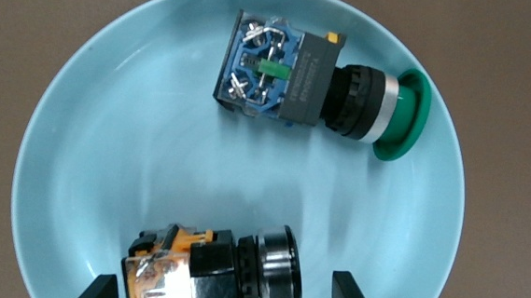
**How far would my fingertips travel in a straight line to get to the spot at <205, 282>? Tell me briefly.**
Around 1.4 inches to the spot at <205, 282>.

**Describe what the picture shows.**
Two push-button switches, one with a green cap and one with orange parts and a metallic ring, lie on a light blue plate on a brown surface, with dark gripper fingertips at the bottom edge.

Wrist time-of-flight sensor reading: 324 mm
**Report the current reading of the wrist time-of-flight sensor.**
The wrist time-of-flight sensor reads 324 mm.

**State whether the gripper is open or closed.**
It is open.

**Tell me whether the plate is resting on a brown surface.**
Yes, it is.

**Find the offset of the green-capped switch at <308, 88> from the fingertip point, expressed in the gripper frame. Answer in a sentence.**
It's 1.2 inches to the right, 3.3 inches up and 1.0 inches back.

